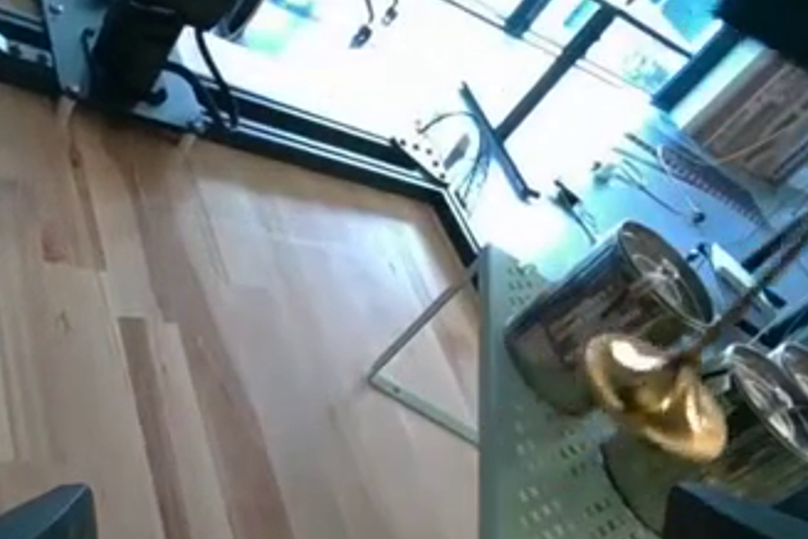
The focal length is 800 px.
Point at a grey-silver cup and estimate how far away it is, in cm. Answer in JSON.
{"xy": [633, 292], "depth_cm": 41.7}
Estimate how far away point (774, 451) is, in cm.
40.6
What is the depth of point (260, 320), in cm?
61.4
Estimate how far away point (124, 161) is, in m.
0.639
